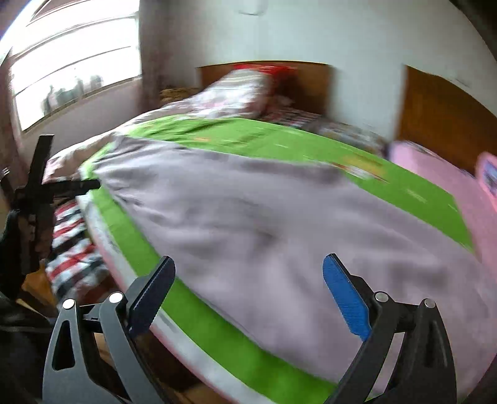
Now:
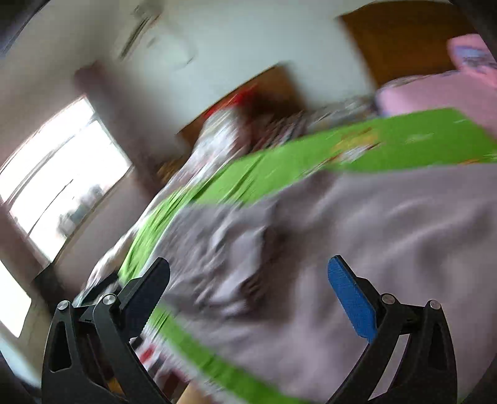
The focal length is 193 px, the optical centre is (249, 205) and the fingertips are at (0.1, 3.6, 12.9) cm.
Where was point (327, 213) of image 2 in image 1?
[327, 202]
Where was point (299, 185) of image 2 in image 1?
[310, 170]
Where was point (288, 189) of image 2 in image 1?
[297, 167]
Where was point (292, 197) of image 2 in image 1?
[301, 174]
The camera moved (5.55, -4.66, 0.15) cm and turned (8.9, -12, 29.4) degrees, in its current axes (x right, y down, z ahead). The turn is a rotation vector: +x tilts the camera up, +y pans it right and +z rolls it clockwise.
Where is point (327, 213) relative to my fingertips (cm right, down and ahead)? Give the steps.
In image 1: (327, 202)
Lens distortion: small
Corrected for the turn = (327, 202) rotated by (-8.9, 12, -29.4) degrees = (371, 179)
Disparity in x = 371 − 327 = 44 px
Pixels from centre = 371 − 249 = 122 px
Depth = (focal length × move right − pixels from centre × move ahead) / disparity = (193 × 5.55 − 122 × 0.15) / 44 = (1071.15 − 18.3) / 44 = 1052.85 / 44 = 23.9 cm
Right of the camera ≈ 10.2 cm
Down from the camera ≈ 1.0 cm
Offset = (right, down, depth) − fingertips = (10.2, 1.0, 23.9) − (0.1, 3.6, 12.9) = (10.1, -2.6, 11.0) cm
Between the fingers? no
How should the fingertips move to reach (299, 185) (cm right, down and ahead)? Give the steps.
In image 1: (310, 170)
Lens distortion: small
Corrected for the turn = (310, 170) rotated by (-8.9, 12, -29.4) degrees = (334, 160)
Disparity in x = 334 − 299 = 35 px
Pixels from centre = 334 − 249 = 85 px
Depth = (focal length × move right − pixels from centre × move ahead) / disparity = (193 × 5.55 − 85 × 0.15) / 35 = (1071.15 − 12.75) / 35 = 1058.4 / 35 = 30.2 cm
Right of the camera ≈ 8.1 cm
Down from the camera ≈ -3.1 cm
Offset = (right, down, depth) − fingertips = (8.1, -3.1, 30.2) − (0.1, 3.6, 12.9) = (8.0, -6.7, 17.3) cm
Between the fingers? no
